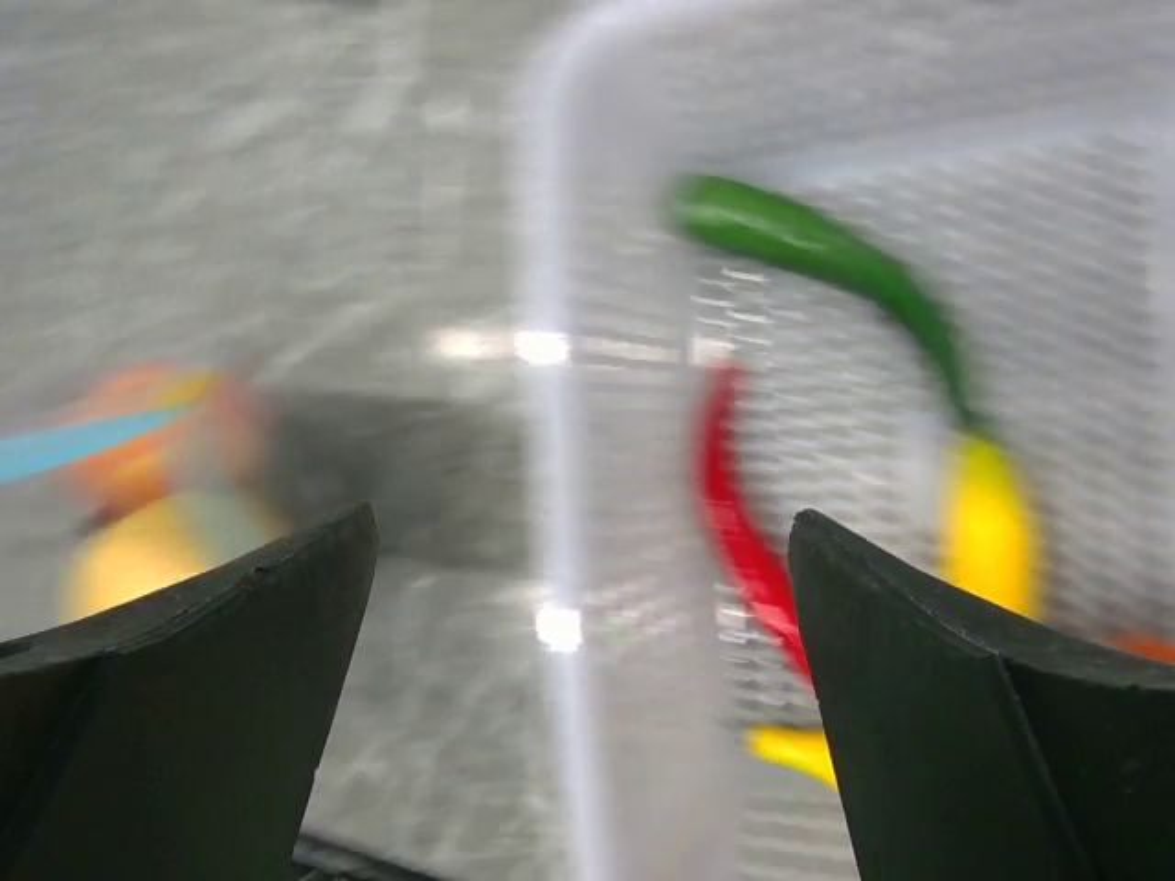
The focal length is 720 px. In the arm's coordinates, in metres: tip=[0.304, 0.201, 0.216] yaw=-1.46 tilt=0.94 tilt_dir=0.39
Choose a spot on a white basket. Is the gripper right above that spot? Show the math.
White basket: pixel (551, 368)
Where the gripper would land: (746, 484)
Gap right in the picture ~ -0.050 m
Gap up in the picture ~ 0.045 m
Picture right, in the arm's axes = (cos(yaw), sin(yaw)) = (cos(-1.46), sin(-1.46)) = (0.111, -0.994)
Picture up, in the arm's axes = (-sin(yaw), cos(yaw)) = (0.994, 0.111)
Move = gap right * picture right + gap up * picture up = -0.050 * (0.111, -0.994) + 0.045 * (0.994, 0.111) = (0.039, 0.055) m
Goal = tip + move = (0.304, 0.201) + (0.039, 0.055) = (0.343, 0.256) m
Length of the move = sqrt(0.039**2 + 0.055**2) = 0.067 m
Lined up (within 0.02 m)? 0.067 >= 0.02, so no
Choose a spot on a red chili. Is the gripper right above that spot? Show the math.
Red chili: pixel (735, 514)
Where the gripper would land: (746, 484)
Gap right in the picture ~ -0.002 m
Gap up in the picture ~ -0.013 m
Picture right, in the arm's axes = (cos(yaw), sin(yaw)) = (cos(-1.46), sin(-1.46)) = (0.111, -0.994)
Picture up, in the arm's axes = (-sin(yaw), cos(yaw)) = (0.994, 0.111)
Move = gap right * picture right + gap up * picture up = -0.002 * (0.111, -0.994) + (-0.013) * (0.994, 0.111) = (-0.013, 0.001) m
Goal = tip + move = (0.304, 0.201) + (-0.013, 0.001) = (0.291, 0.202) m
Length of the move = sqrt((-0.013)**2 + 0.001**2) = 0.013 m
Lined up (within 0.02 m)? 0.013 < 0.02, so yes
